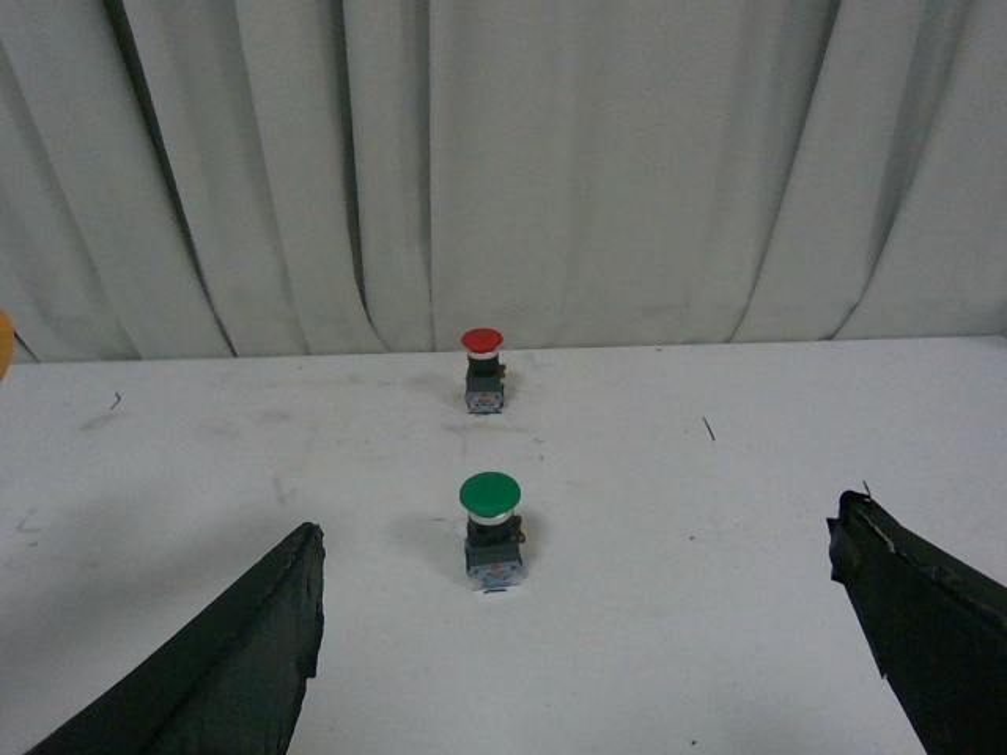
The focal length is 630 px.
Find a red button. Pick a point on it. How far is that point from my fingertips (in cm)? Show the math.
Where the fingertips would meet: pixel (553, 525), depth: about 10.0 cm
Red button: pixel (480, 338), depth: about 57.2 cm
Ahead = object depth - fingertip depth = 57.2 - 10.0 = 47.2 cm
Right of the fingertips: about -2.9 cm
Down from the fingertips: about -6.5 cm
Distance = sqrt(ahead^2 + right^2 + down^2) = sqrt(47.2^2 + (-2.9)^2 + (-6.5)^2) = 47.7 cm
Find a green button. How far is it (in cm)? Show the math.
Location: (488, 494)
Edges: (463, 502), (517, 485)
Apparent span = sqrt((517 - 463)^2 + (502 - 485)^2) = 57 px
Real span: about 3.6 cm
Depth = focal length * real span / apparent span = 630 * 3.6 / 57 = 39.8 cm
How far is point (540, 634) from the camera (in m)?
0.391
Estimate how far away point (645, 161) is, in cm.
57.7
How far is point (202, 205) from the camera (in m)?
0.595
